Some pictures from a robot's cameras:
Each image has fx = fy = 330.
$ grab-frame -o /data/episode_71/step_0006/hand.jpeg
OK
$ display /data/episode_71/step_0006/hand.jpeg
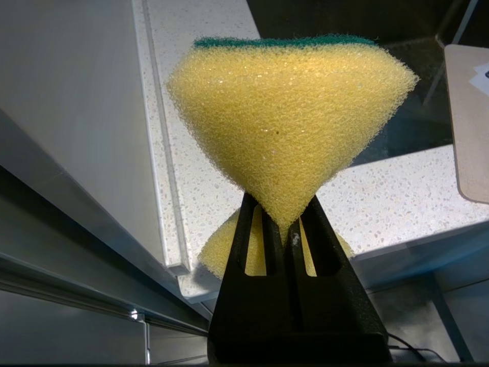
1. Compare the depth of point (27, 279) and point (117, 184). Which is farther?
Looks like point (117, 184).
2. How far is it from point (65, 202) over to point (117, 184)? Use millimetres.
I get 50 millimeters.
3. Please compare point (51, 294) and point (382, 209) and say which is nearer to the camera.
Point (51, 294), I think.
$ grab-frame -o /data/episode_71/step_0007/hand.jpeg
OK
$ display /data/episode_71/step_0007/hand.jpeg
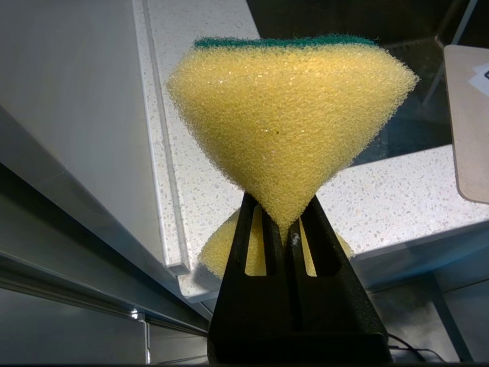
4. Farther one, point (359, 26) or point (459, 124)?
Point (359, 26) is further away.
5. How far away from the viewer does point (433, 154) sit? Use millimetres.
Roughly 384 millimeters from the viewpoint.
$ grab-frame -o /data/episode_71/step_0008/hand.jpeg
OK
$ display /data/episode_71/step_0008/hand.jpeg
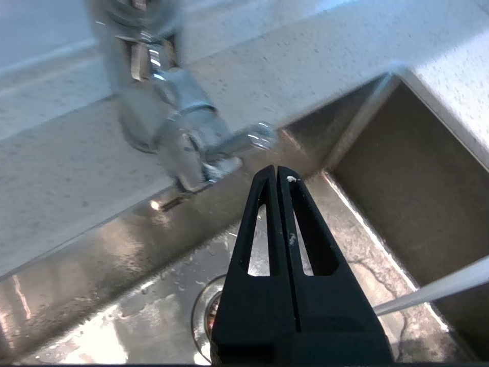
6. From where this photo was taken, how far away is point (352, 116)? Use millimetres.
Estimated at 384 millimeters.
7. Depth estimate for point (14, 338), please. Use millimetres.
312 millimeters from the camera.
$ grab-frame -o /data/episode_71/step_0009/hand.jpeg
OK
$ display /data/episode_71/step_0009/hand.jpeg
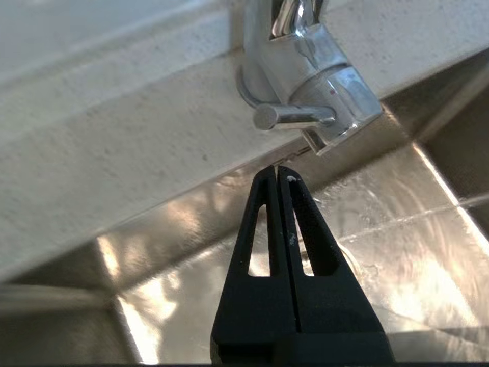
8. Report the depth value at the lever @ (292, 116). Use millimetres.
It's about 148 millimeters away.
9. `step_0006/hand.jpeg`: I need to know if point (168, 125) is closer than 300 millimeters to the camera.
No
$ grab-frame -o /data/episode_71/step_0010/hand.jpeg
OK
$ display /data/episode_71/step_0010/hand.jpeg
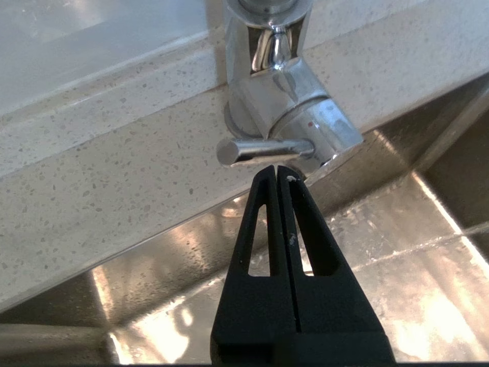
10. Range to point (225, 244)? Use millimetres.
Approximately 334 millimeters.
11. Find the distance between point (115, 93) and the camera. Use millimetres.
Around 230 millimeters.
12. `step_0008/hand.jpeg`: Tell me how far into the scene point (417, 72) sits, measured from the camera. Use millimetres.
Looks like 325 millimeters.
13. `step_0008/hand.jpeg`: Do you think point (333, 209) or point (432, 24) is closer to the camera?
point (432, 24)
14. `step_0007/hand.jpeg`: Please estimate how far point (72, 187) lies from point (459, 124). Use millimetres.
approx 429 millimeters
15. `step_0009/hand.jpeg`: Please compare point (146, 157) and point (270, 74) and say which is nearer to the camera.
Going with point (270, 74).
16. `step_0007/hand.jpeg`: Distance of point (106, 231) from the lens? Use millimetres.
Approximately 189 millimeters.
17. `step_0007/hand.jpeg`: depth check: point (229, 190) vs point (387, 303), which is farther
Point (387, 303), by depth.
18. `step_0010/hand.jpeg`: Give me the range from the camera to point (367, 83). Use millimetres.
Maybe 271 millimeters.
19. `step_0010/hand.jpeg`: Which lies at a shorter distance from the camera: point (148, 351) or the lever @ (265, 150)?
The closer one is the lever @ (265, 150).
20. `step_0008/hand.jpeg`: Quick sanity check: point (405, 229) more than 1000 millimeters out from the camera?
No
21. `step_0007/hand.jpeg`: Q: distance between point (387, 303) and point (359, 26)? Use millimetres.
Just about 872 millimeters.
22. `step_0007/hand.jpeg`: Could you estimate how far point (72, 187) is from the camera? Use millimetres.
Roughly 144 millimeters from the viewpoint.
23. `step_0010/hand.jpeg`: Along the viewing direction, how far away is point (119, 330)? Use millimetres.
Point (119, 330) sits about 403 millimeters away.
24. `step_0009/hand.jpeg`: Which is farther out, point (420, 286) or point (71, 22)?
Point (420, 286) is further away.
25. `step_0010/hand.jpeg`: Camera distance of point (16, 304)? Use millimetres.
About 216 millimeters.
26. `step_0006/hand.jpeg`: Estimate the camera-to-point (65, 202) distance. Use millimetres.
It's roughly 152 millimeters from the lens.
